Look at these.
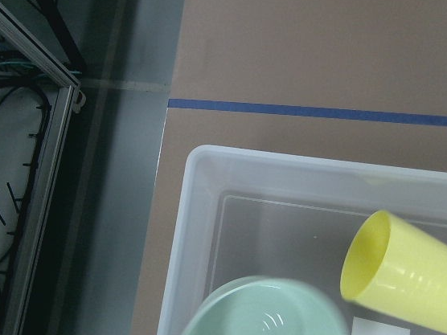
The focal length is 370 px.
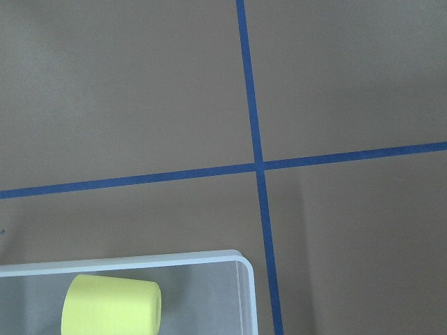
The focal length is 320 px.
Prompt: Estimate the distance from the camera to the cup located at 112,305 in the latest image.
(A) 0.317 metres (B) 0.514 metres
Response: (A)

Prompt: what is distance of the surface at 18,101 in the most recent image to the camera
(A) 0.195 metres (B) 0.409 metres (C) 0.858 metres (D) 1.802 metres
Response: (B)

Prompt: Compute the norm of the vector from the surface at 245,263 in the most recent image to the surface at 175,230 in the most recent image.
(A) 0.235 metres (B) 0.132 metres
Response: (B)

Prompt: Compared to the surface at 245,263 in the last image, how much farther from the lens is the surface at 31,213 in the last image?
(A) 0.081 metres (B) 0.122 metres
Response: (B)

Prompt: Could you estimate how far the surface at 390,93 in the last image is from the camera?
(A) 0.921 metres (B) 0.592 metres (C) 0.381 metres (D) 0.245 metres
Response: (C)

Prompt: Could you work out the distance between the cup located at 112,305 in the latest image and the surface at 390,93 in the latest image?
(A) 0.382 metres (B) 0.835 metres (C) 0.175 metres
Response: (A)

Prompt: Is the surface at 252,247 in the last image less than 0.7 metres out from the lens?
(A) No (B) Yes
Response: (B)

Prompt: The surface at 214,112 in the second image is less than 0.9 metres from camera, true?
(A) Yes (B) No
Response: (A)

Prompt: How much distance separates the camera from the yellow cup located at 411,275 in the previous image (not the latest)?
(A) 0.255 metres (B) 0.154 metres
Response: (A)

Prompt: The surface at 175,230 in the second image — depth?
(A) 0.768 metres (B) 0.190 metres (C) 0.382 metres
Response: (C)

